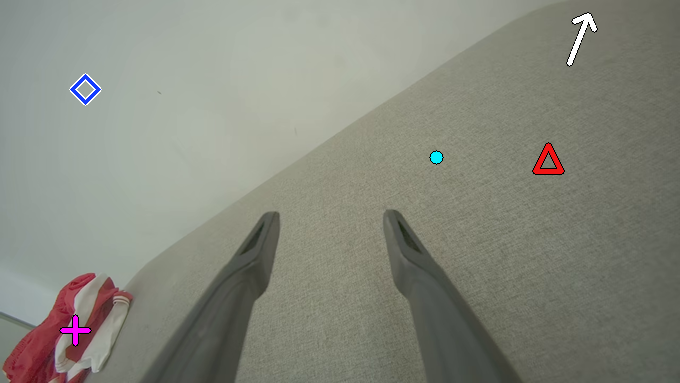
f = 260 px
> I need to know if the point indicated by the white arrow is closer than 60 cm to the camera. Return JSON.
{"estimate": true}
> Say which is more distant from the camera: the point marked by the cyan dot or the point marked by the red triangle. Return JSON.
{"estimate": "point marked by the cyan dot"}
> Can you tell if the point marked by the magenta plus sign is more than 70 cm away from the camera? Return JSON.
{"estimate": false}
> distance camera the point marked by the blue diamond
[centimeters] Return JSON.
{"estimate_cm": 55.0}
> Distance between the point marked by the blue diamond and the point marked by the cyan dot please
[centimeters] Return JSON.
{"estimate_cm": 76.2}
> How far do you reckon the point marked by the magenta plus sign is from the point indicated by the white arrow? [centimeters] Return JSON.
{"estimate_cm": 79.2}
